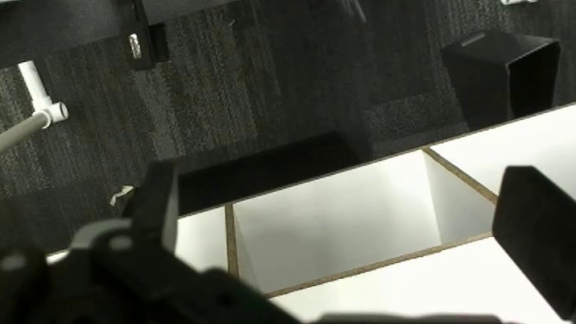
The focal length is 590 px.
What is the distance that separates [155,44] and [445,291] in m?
0.373

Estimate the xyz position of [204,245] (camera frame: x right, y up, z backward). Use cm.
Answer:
(-13.0, -12.9, -90.9)

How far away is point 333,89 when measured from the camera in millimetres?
1460

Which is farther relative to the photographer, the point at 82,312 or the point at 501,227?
the point at 501,227

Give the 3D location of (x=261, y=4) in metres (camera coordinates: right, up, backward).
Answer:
(-0.064, 0.371, -1.386)

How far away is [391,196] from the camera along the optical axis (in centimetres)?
94.0

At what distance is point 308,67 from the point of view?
1439mm

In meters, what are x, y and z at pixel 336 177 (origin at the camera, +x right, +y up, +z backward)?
(0.073, -0.024, -0.925)

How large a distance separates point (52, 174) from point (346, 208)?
86.1 centimetres

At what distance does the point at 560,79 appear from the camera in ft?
4.951

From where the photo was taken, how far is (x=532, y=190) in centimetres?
15.0

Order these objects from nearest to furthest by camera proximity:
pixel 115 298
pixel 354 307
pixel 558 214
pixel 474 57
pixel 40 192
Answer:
pixel 115 298, pixel 558 214, pixel 354 307, pixel 474 57, pixel 40 192

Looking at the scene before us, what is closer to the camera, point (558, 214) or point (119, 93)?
point (558, 214)

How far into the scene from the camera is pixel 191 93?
1.428 meters

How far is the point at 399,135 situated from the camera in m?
1.511

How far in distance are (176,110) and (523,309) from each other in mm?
997

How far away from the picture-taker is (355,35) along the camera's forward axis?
1427 mm

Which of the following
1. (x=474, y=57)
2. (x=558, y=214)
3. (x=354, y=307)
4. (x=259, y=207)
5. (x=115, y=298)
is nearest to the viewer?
(x=115, y=298)

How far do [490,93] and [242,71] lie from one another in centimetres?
55.3

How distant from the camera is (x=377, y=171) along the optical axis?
0.927m

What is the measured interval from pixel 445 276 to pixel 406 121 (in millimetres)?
926

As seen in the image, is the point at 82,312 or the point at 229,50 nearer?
the point at 82,312

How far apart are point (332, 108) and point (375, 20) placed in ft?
0.757
